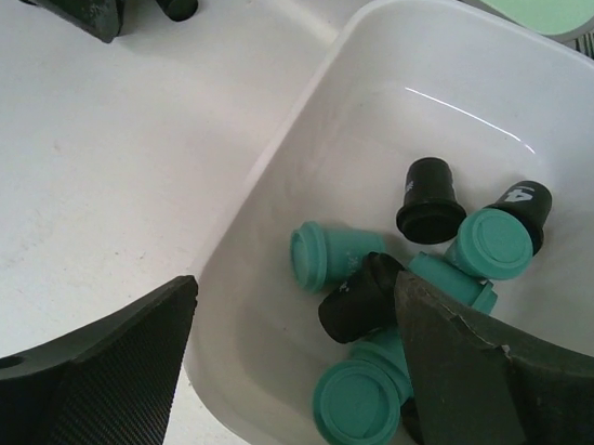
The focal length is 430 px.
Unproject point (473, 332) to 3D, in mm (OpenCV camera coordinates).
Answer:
(37, 23, 89)

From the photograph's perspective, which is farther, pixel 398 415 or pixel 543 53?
pixel 543 53

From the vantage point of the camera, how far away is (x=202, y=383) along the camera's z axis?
14.7 centimetres

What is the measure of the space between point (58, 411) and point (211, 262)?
0.10 m

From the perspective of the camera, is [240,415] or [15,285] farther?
[15,285]

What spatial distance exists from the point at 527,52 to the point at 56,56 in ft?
0.95

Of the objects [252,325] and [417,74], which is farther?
[417,74]

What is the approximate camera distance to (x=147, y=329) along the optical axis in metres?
0.11

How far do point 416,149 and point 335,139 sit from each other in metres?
0.05

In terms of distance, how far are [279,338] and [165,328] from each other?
107 mm

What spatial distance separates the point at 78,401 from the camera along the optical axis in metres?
0.07

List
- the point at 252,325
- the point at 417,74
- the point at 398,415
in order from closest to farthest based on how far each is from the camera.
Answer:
the point at 398,415 < the point at 252,325 < the point at 417,74

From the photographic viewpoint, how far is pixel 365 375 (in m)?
0.17

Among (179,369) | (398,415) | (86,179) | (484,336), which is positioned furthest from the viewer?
(86,179)

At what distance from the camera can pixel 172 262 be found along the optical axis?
0.759 ft

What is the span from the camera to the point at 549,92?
24.5 cm

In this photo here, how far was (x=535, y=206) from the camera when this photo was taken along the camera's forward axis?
22.6 cm

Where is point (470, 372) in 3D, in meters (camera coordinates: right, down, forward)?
(0.035, 0.030, 0.084)

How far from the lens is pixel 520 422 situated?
64 mm

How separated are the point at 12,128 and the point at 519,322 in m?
0.31

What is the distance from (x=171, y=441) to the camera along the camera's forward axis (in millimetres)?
197

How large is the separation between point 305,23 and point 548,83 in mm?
166

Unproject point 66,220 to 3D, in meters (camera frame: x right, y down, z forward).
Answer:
(-0.129, -0.001, 0.236)
